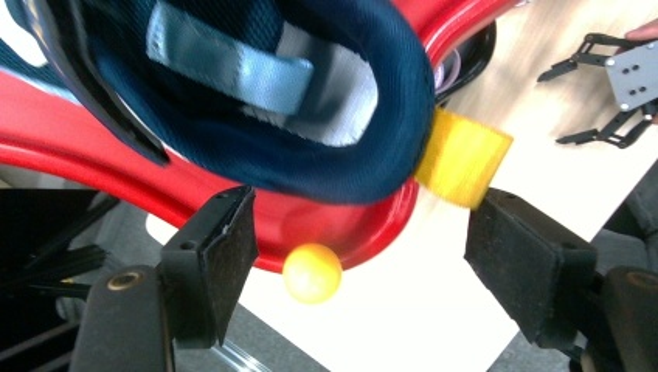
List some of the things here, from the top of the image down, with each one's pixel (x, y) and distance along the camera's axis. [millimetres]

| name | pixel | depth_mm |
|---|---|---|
| red tray | [39, 130] | 151 |
| yellow block | [463, 155] | 79 |
| orange ball | [312, 273] | 165 |

